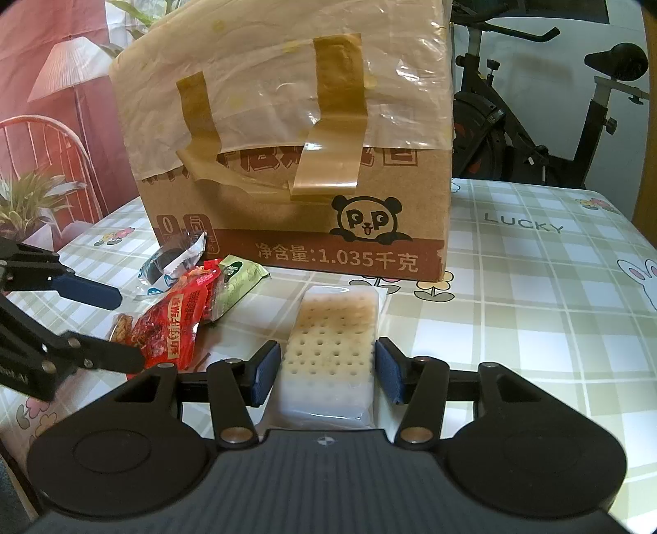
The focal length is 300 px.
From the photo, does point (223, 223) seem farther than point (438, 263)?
Yes

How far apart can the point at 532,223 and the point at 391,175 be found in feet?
0.64

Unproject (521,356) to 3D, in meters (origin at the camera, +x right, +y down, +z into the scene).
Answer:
(0.110, 0.048, 0.142)

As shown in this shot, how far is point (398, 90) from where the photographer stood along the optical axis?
14.1cm

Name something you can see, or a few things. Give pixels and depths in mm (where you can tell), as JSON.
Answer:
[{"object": "taped box", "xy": [296, 164]}, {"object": "cracker pack", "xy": [333, 349], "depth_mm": 135}, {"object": "checked tabletop", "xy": [534, 329], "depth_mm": 155}]

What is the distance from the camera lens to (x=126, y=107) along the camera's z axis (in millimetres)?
203

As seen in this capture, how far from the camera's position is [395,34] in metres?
0.12

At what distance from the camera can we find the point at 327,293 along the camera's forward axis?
168 millimetres

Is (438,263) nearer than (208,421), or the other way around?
(208,421)

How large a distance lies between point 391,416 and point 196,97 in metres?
0.23

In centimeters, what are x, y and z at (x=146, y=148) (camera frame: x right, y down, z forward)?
(-15.8, -10.9, 22.2)

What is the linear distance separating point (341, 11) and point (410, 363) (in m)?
0.17

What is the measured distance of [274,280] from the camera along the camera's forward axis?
0.24 metres

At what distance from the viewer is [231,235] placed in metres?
0.25

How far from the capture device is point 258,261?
0.834 feet

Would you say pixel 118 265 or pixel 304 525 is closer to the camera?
pixel 304 525

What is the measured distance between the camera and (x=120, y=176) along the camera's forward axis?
21.85 inches

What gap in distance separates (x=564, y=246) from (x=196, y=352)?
0.31m
